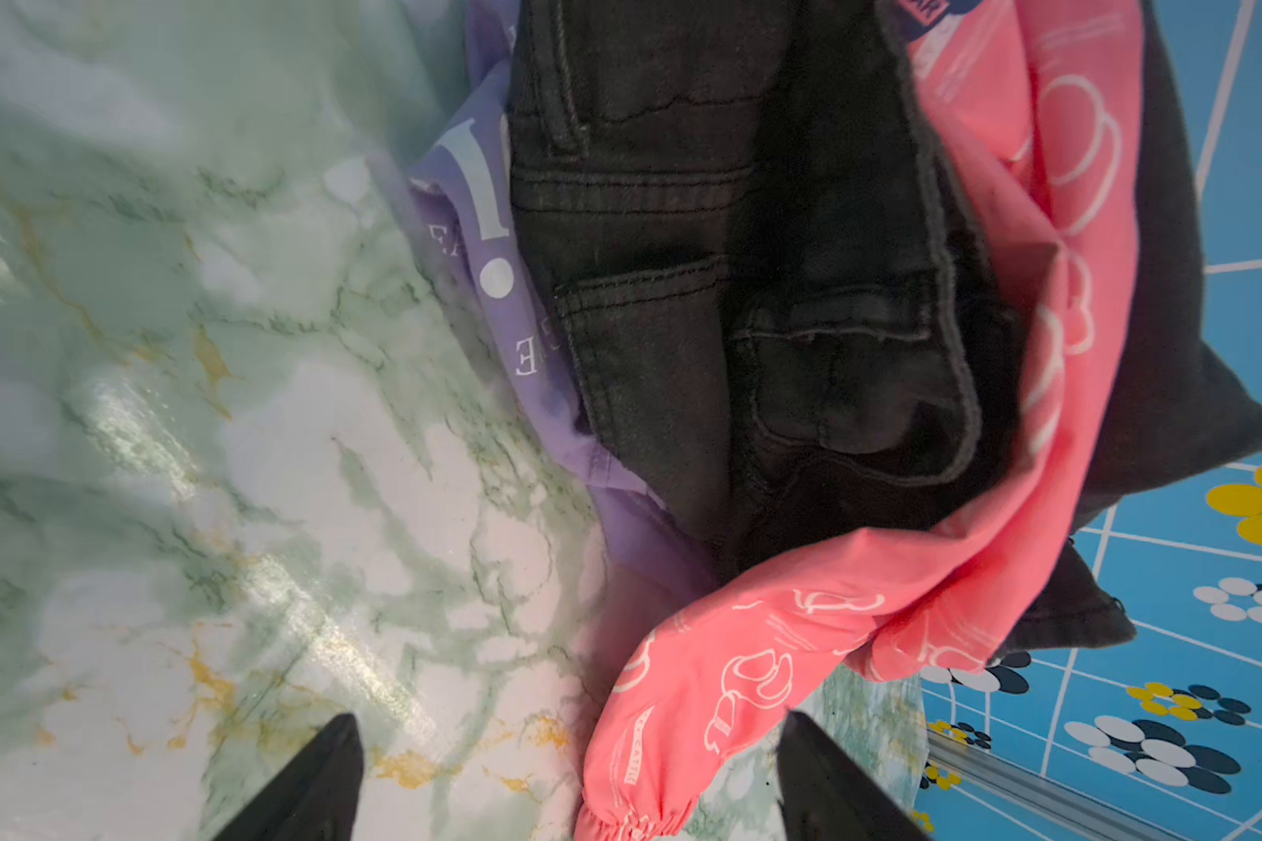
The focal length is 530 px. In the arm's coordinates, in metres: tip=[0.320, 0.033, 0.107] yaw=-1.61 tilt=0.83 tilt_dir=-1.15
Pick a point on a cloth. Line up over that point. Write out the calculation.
Cloth: at (543, 391)
Going straight down, the gripper lands at: (334, 589)
Error right in the picture ~ 0.059 m
Error up in the picture ~ 0.056 m
Picture right, in the arm's axes = (cos(yaw), sin(yaw)) = (cos(-1.61), sin(-1.61)) = (-0.039, -0.999)
Picture up, in the arm's axes = (-sin(yaw), cos(yaw)) = (0.999, -0.039)
Move = error right * picture right + error up * picture up = 0.059 * (-0.039, -0.999) + 0.056 * (0.999, -0.039) = (0.054, -0.061) m
Goal = tip + move = (0.320, 0.033) + (0.054, -0.061) = (0.374, -0.028) m
Distance to move = sqrt(0.054**2 + (-0.061)**2) = 0.081 m
Lined up already (within 0.02 m)? 0.081 >= 0.02, so no
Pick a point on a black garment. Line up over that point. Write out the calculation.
Black garment: at (720, 244)
Going straight down, the gripper lands at: (334, 589)
Error right in the picture ~ 0.108 m
Error up in the picture ~ 0.101 m
Picture right, in the arm's axes = (cos(yaw), sin(yaw)) = (cos(-1.61), sin(-1.61)) = (-0.039, -0.999)
Picture up, in the arm's axes = (-sin(yaw), cos(yaw)) = (0.999, -0.039)
Move = error right * picture right + error up * picture up = 0.108 * (-0.039, -0.999) + 0.101 * (0.999, -0.039) = (0.097, -0.112) m
Goal = tip + move = (0.320, 0.033) + (0.097, -0.112) = (0.417, -0.079) m
Distance to move = sqrt(0.097**2 + (-0.112)**2) = 0.148 m
Lined up already (within 0.02 m)? 0.148 >= 0.02, so no
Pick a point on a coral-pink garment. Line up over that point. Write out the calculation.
Coral-pink garment: at (759, 652)
Going straight down, the gripper lands at: (334, 589)
Error right in the picture ~ 0.163 m
Error up in the picture ~ -0.058 m
Picture right, in the arm's axes = (cos(yaw), sin(yaw)) = (cos(-1.61), sin(-1.61)) = (-0.039, -0.999)
Picture up, in the arm's axes = (-sin(yaw), cos(yaw)) = (0.999, -0.039)
Move = error right * picture right + error up * picture up = 0.163 * (-0.039, -0.999) + (-0.058) * (0.999, -0.039) = (-0.064, -0.161) m
Goal = tip + move = (0.320, 0.033) + (-0.064, -0.161) = (0.256, -0.128) m
Distance to move = sqrt((-0.064)**2 + (-0.161)**2) = 0.173 m
Lined up already (within 0.02 m)? 0.173 >= 0.02, so no
